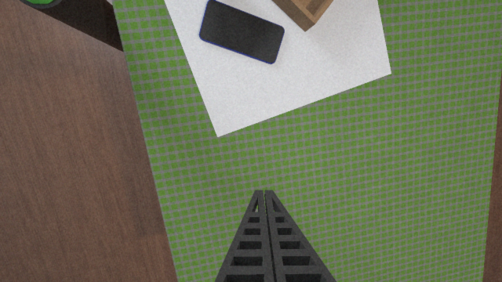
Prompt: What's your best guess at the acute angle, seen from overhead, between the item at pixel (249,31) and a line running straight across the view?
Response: Roughly 17 deg.

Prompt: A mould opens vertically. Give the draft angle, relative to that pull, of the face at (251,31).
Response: Roughly 90 deg.

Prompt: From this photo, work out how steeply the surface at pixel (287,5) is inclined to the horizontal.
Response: Roughly 90 deg.

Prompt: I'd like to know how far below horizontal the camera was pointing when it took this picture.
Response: Roughly 77 deg.

